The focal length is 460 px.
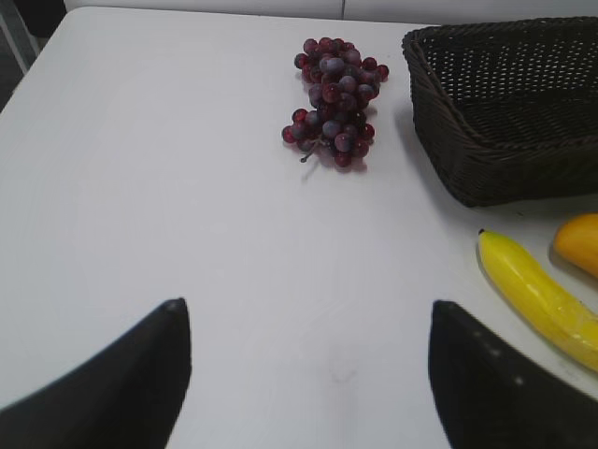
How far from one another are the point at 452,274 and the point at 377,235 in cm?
7.0

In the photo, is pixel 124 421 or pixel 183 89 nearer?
pixel 124 421

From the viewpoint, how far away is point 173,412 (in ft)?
0.35

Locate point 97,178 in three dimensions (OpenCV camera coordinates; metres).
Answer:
(-0.186, -0.030, 0.419)

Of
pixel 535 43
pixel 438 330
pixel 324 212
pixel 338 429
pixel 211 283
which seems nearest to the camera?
pixel 438 330

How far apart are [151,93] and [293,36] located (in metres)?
0.21

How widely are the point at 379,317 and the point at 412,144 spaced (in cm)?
20.7

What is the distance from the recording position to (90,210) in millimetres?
397

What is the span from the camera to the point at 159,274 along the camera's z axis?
14.26 inches

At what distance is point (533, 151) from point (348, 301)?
0.18 m

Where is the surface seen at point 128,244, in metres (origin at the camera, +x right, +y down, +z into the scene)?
(-0.142, 0.027, 0.377)

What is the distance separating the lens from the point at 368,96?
0.45 m

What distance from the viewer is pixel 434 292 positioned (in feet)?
1.22

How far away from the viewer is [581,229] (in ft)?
1.25

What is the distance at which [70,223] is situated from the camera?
0.39 m

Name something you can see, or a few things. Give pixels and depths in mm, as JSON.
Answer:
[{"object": "basket", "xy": [485, 158], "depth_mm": 350}]

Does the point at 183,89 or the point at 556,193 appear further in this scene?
the point at 183,89

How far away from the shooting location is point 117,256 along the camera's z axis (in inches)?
14.56
